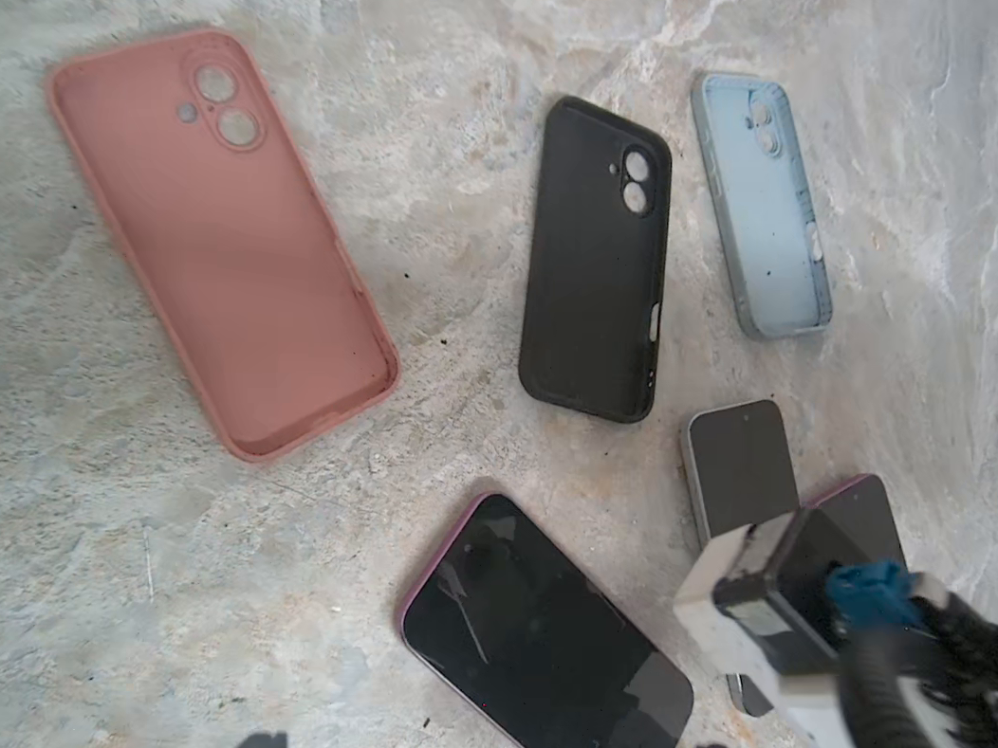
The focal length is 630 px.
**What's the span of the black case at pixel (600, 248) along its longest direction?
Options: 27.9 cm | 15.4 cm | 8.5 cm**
15.4 cm

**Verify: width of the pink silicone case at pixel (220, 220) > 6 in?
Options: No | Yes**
No

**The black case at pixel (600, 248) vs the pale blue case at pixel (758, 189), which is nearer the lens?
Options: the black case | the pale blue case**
the black case

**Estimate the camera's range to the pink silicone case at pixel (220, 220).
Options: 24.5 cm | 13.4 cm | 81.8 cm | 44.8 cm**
24.5 cm

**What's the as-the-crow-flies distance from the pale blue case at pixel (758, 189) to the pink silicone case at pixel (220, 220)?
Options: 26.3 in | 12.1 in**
12.1 in

